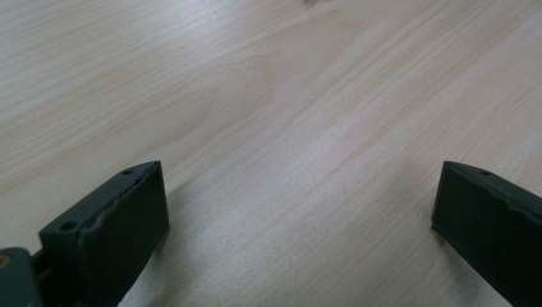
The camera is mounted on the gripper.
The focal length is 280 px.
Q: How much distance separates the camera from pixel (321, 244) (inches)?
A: I'd estimate 3.7 inches.
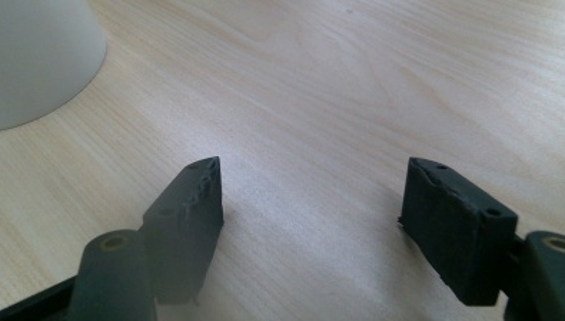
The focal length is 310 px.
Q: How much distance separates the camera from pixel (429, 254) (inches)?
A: I'd estimate 3.1 inches.
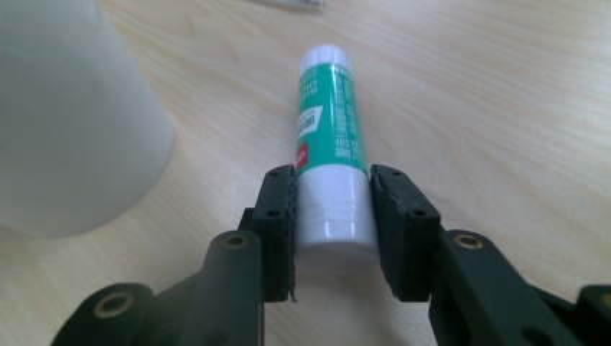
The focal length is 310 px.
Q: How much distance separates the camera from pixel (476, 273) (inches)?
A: I'd estimate 2.3 inches.
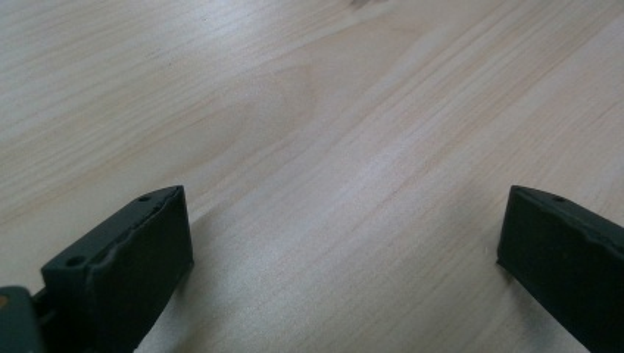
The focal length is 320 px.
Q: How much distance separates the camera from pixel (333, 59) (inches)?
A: I'd estimate 5.3 inches.
